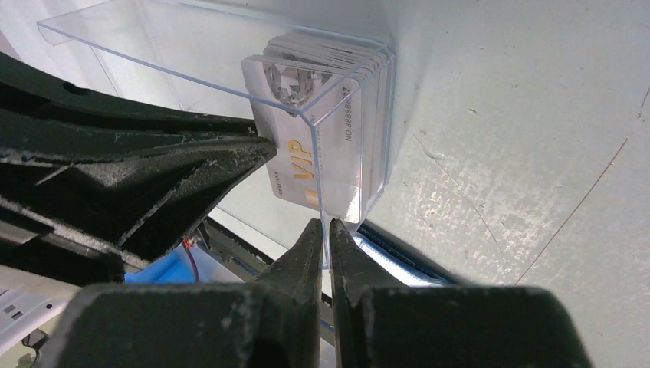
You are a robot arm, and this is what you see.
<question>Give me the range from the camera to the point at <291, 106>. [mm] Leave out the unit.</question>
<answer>136</answer>
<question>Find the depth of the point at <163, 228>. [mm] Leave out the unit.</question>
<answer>153</answer>
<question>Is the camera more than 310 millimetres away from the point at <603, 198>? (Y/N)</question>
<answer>N.</answer>
